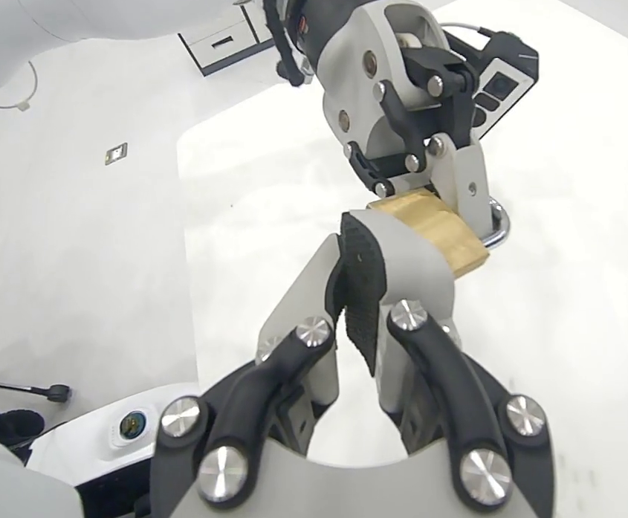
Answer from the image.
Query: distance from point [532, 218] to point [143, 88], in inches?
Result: 109.9 inches.
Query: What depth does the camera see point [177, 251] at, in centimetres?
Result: 152.8 centimetres.
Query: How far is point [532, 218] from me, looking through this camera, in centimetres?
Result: 30.1 centimetres.
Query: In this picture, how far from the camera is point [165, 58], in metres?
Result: 2.577 metres.
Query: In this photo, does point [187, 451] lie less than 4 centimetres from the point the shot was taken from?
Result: No.
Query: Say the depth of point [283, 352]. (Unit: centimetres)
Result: 8.5 centimetres.
